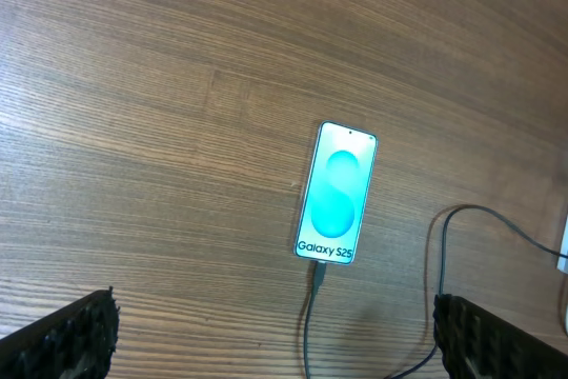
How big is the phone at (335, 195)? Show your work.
True size ≈ 14.5 cm
Opposite edges: (322, 260), (349, 127)
Apparent size = sqrt((349 - 322)^2 + (260 - 127)^2) = 136 px
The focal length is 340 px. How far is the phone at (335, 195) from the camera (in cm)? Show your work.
Distance = focal length * true size / apparent size = 340 * 14.5 / 136 = 36.2 cm
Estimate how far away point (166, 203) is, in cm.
32.2
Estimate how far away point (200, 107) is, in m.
0.33
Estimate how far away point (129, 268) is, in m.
0.31
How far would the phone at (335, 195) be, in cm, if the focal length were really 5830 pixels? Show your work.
Distance = focal length * true size / apparent size = 5830 * 14.5 / 136 = 621.6 cm
